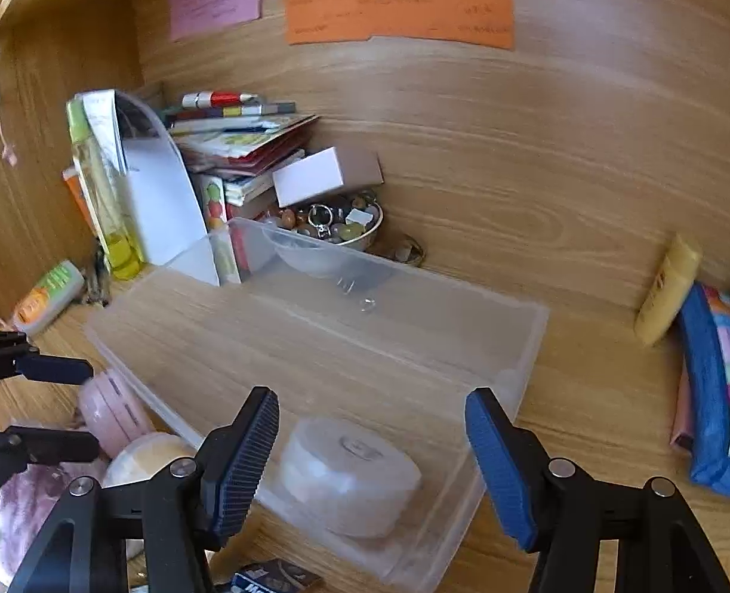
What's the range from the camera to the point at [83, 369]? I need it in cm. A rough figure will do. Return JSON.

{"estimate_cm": 20}

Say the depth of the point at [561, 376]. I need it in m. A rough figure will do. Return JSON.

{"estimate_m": 0.25}

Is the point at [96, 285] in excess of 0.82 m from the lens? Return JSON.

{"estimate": false}

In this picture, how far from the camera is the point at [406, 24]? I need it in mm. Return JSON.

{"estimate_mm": 244}

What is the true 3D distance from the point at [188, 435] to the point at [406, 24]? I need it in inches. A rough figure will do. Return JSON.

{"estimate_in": 13}

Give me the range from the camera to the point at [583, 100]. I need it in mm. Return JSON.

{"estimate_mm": 220}

